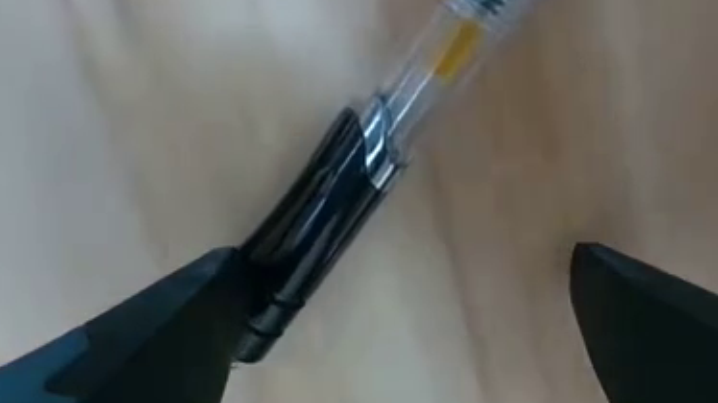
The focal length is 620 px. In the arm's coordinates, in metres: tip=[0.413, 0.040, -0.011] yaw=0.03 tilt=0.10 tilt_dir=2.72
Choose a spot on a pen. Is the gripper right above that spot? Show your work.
Pen: at (394, 129)
Going straight down, the gripper lands at: (401, 274)
Offset right in the image ~ -0.001 m
Offset up in the image ~ 0.029 m
Image right, in the arm's axes = (cos(yaw), sin(yaw)) = (cos(0.03), sin(0.03)) = (1.000, 0.030)
Image up, in the arm's axes = (-sin(yaw), cos(yaw)) = (-0.030, 1.000)
Move = offset right * image right + offset up * image up = -0.001 * (1.000, 0.030) + 0.029 * (-0.030, 1.000) = (-0.002, 0.029) m
Goal = tip + move = (0.413, 0.040) + (-0.002, 0.029) = (0.411, 0.069) m
Distance to move = sqrt((-0.002)**2 + 0.029**2) = 0.029 m
Lined up (within 0.02 m)? 0.029 >= 0.02, so no
